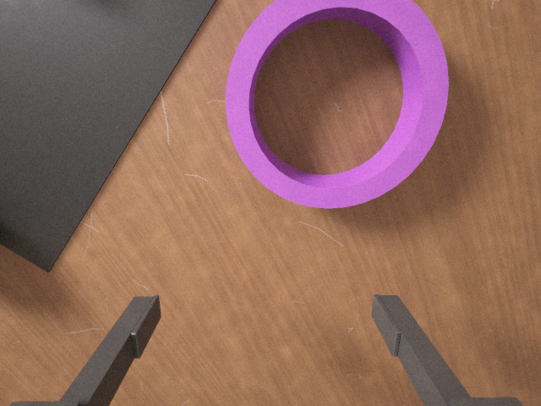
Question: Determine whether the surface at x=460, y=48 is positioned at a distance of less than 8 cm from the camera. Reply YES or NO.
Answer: NO

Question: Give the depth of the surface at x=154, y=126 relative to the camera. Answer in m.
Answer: about 0.167 m

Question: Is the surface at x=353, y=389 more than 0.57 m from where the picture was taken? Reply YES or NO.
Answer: NO

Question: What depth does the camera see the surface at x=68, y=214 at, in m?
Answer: about 0.187 m

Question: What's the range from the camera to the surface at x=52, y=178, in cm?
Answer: about 17.9 cm

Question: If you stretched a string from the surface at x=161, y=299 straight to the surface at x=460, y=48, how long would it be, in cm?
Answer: about 22.4 cm

